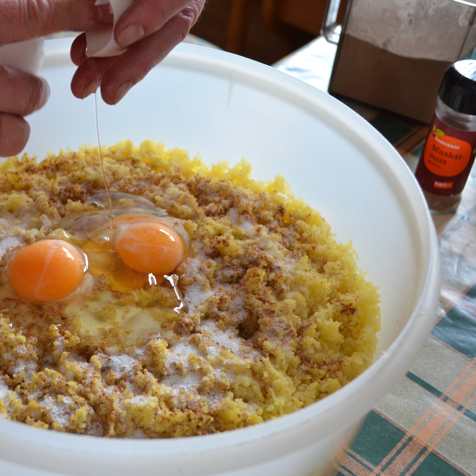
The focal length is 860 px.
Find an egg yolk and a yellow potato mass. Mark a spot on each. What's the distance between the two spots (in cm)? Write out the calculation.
Egg yolk: pixel (46, 270), depth ≈ 46.0 cm
Yellow potato mass: pixel (111, 331), depth ≈ 44.7 cm
Gap in the image plane ≈ 4.6 cm
Depth gap = 46.0 - 44.7 = 1.3 cm
Straight-line distance = √(gap in the image plane² + depth gap²) = √(4.6² + 1.3²) = 4.8 cm
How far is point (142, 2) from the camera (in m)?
0.396
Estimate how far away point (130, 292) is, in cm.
47.2
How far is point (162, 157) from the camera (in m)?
0.550
